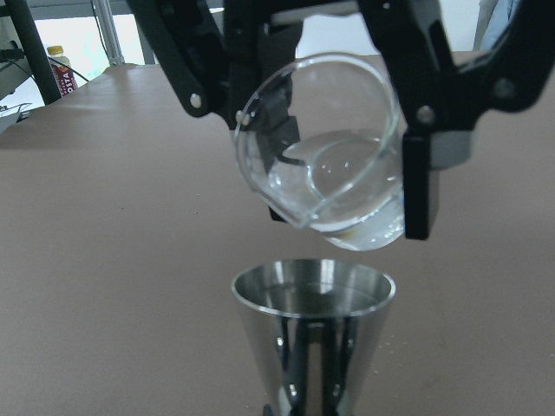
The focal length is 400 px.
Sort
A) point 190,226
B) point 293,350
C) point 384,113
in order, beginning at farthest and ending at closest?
point 190,226 > point 384,113 > point 293,350

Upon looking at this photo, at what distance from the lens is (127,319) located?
1.109ft

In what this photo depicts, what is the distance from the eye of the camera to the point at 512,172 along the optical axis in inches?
20.05

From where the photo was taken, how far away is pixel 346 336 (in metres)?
0.104

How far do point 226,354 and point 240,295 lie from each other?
206 millimetres

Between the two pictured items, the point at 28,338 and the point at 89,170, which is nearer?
the point at 28,338

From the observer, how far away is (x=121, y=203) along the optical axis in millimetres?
503

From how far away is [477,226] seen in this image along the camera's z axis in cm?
41.9

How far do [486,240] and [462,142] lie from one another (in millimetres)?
315

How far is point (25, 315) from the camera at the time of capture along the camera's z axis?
349mm

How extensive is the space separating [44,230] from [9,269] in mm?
66

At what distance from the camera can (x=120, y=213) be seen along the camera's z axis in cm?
48.1

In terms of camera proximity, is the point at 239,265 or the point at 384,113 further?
the point at 239,265

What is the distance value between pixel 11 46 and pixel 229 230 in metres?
0.808

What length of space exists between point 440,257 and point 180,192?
0.316 m

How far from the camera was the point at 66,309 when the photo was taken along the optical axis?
35.1cm

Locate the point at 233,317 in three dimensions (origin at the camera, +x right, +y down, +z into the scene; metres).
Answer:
(-0.037, 0.089, 0.333)

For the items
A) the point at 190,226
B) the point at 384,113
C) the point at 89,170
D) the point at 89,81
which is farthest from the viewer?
the point at 89,81

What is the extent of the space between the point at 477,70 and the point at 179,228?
0.379 metres

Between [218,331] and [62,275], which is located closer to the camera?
[218,331]

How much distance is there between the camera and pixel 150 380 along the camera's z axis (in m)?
0.288

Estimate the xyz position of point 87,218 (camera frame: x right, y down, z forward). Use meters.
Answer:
(-0.225, 0.010, 0.476)

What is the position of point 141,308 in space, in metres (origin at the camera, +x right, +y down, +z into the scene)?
(-0.117, 0.085, 0.347)
